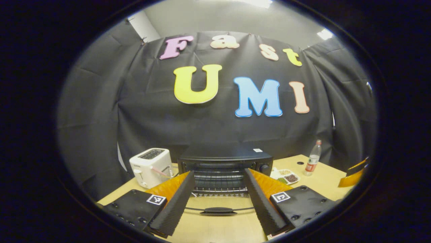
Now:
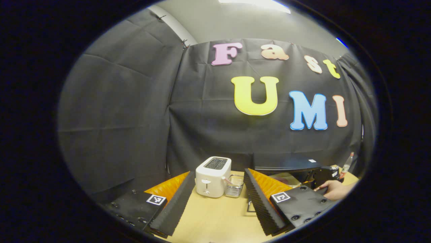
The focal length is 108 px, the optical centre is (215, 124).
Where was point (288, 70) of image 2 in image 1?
[237, 57]
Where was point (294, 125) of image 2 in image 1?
[240, 112]
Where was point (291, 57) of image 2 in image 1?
[243, 46]
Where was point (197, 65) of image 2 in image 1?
[146, 60]
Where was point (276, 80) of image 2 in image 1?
[220, 67]
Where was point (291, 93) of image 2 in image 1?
[236, 79]
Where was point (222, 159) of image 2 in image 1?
[160, 150]
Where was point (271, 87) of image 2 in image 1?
[213, 74]
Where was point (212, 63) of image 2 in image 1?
[161, 57]
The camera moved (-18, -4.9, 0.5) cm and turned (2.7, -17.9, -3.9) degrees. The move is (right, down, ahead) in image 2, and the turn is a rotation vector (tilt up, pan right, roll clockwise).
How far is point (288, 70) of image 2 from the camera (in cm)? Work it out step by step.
Match in image 1: (237, 57)
Lens distortion: too large to triangulate
Estimated depth ≈ 62.8 cm
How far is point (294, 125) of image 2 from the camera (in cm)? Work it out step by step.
Match in image 1: (240, 112)
Lens distortion: too large to triangulate
Estimated depth ≈ 60.1 cm
